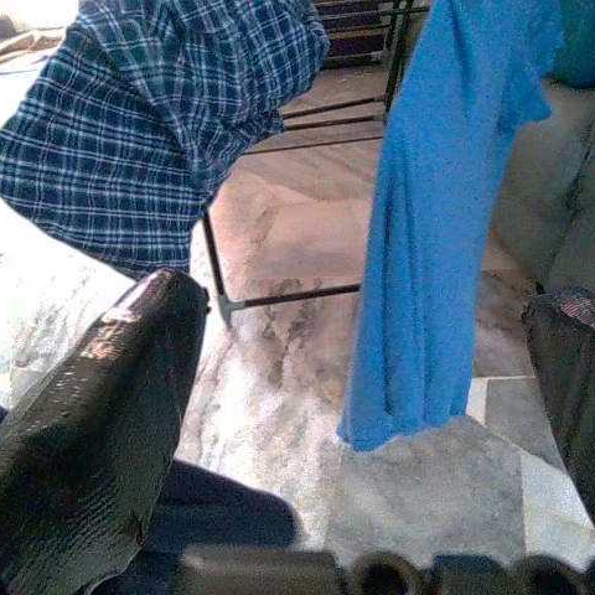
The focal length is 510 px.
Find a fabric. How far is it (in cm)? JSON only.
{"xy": [138, 118], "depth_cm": 36.7}
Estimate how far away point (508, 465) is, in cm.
83.8
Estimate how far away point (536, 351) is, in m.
0.097
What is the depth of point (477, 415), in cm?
90.5
